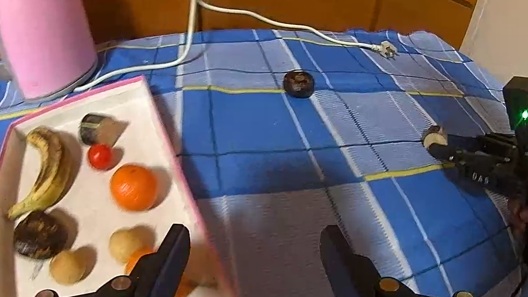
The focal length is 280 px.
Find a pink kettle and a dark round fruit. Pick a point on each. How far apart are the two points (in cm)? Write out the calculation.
Pink kettle: at (44, 42), depth: about 25.6 cm
Dark round fruit: at (299, 84), depth: about 33.4 cm
Difference across the image: about 33.4 cm
Depth difference = 33.4 - 25.6 = 7.8 cm
Total distance = sqrt(difference across the image^2 + depth difference^2) = sqrt(33.4^2 + 7.8^2) = 34.3 cm
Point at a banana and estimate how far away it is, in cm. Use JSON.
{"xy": [51, 183], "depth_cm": 19.3}
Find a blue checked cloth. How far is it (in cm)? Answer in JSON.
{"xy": [277, 166], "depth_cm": 25.9}
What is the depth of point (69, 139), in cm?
26.0
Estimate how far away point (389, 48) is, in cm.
46.3
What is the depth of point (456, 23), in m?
0.57
